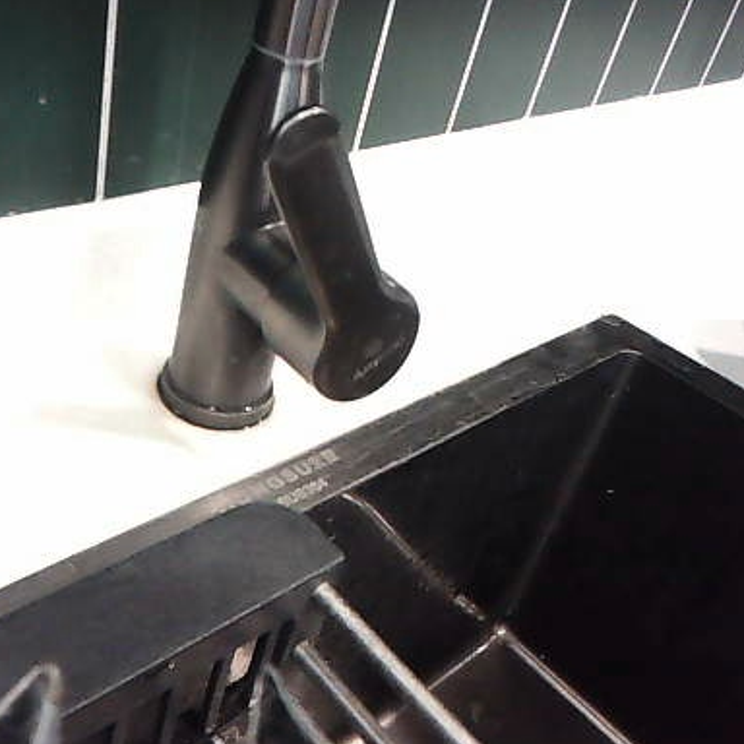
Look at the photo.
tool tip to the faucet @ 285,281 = 19.7 centimeters
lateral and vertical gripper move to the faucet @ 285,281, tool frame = 2.1 centimeters to the right, 3.7 centimeters down
